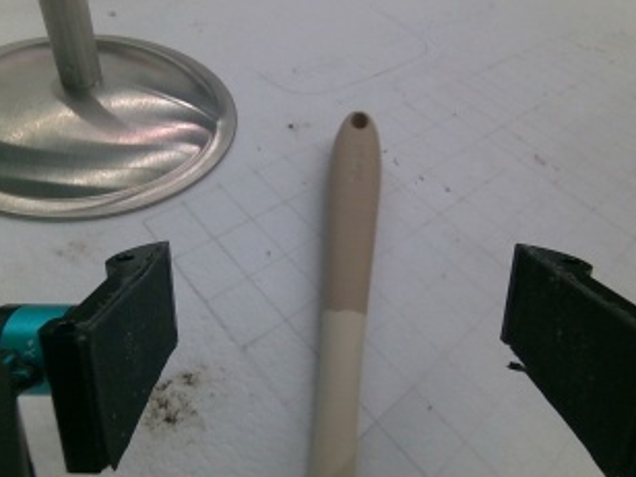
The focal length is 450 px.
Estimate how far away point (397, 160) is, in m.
0.239
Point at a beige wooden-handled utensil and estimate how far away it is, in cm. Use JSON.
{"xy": [354, 176], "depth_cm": 20.5}
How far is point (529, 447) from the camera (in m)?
0.152
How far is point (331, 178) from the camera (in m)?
0.211
